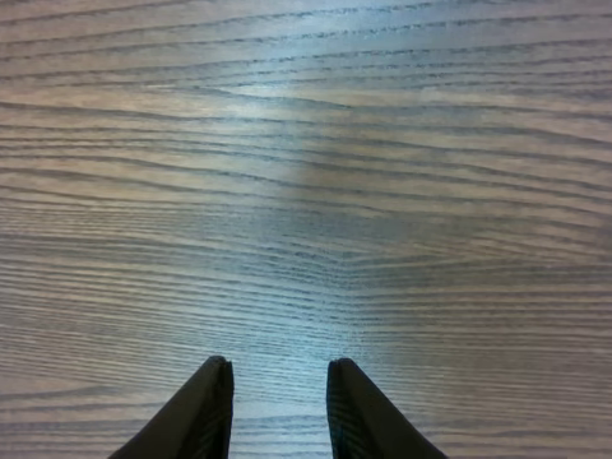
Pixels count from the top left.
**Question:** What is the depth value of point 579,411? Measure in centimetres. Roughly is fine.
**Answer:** 21 cm

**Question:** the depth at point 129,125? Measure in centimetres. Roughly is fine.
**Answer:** 18 cm

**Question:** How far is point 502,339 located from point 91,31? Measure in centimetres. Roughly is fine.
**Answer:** 23 cm

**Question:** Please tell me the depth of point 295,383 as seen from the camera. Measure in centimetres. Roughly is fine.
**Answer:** 22 cm

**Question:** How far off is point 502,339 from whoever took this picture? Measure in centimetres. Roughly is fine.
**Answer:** 20 cm

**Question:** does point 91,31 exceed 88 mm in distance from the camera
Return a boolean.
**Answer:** true

